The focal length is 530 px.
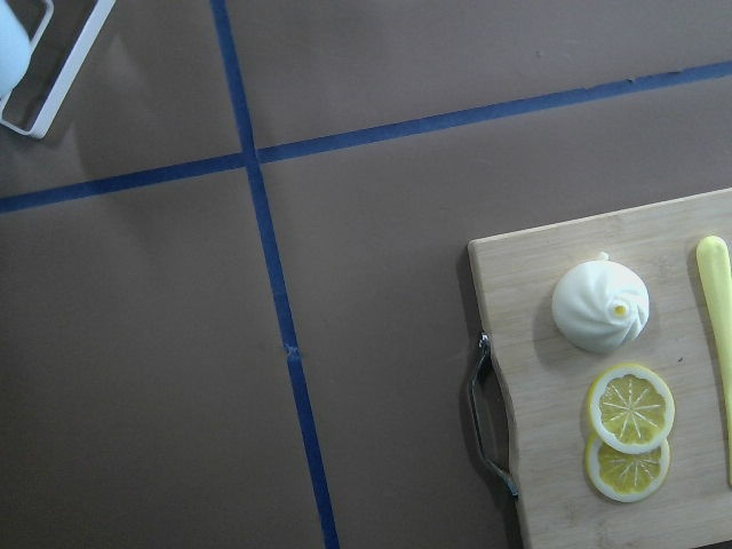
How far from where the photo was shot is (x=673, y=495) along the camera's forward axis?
0.366 metres

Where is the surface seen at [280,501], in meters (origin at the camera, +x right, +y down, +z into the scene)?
(-0.059, 0.157, 0.370)

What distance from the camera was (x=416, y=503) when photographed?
0.375 metres

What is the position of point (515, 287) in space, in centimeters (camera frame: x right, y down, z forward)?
(10.0, 0.7, 35.7)

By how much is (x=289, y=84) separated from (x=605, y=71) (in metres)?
0.220

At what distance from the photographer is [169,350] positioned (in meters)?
0.363

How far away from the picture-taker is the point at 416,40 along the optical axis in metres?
0.364

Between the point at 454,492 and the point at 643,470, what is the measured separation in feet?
0.422

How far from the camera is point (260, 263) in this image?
14.34 inches

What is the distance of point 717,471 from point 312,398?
0.286m

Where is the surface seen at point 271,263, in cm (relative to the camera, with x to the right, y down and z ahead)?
(-6.5, -0.9, 36.5)

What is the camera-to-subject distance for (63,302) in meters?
0.359

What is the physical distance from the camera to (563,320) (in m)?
0.339

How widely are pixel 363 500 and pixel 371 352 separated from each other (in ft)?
0.342

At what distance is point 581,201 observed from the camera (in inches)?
14.68

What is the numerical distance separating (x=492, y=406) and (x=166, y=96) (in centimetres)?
30.9

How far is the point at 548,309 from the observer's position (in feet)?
1.175

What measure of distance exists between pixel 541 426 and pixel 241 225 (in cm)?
24.5
